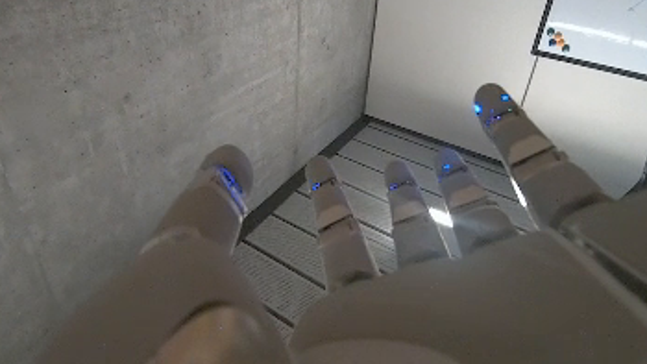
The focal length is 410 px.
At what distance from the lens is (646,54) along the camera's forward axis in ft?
5.172

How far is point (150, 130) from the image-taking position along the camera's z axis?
49.09 inches

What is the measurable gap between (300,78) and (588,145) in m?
1.446

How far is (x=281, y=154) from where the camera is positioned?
1.977 metres

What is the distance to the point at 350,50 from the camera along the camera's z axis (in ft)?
7.398

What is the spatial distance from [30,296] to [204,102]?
0.719 m

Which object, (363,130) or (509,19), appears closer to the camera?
(509,19)

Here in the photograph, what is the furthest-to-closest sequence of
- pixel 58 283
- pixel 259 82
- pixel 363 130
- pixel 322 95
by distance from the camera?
pixel 363 130, pixel 322 95, pixel 259 82, pixel 58 283

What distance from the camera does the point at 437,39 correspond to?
2.237m

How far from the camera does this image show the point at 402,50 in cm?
237.5

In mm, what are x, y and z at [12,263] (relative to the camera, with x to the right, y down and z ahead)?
(-780, 185, 1021)

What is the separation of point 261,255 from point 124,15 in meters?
0.969

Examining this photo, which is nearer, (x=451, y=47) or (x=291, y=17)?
(x=291, y=17)

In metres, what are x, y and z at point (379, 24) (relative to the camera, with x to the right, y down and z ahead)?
(0.332, -0.858, 2.385)

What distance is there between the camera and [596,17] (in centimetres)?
160.9

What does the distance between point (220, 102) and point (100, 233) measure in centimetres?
56.4

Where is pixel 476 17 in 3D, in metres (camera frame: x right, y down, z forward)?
(0.781, -0.779, 2.077)

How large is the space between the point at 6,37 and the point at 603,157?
236.9 cm

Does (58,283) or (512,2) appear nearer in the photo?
(58,283)

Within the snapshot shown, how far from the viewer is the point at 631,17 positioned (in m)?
1.551

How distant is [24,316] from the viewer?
1.105 meters

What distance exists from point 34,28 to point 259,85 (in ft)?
2.817

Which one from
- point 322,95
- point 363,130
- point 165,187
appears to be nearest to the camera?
point 165,187
